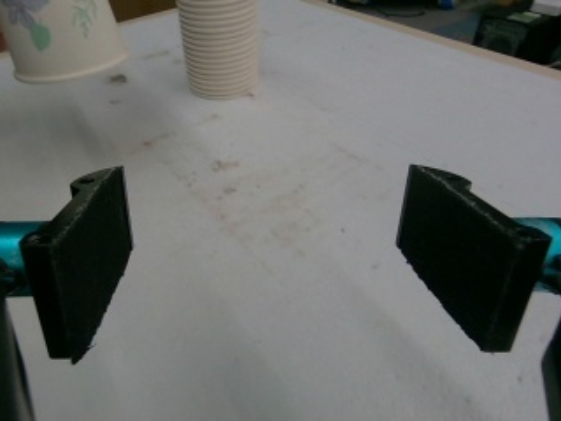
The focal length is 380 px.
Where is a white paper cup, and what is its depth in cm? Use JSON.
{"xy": [63, 37], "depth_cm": 20.5}
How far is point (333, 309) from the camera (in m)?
0.199
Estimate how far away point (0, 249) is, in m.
0.081
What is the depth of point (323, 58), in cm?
43.2
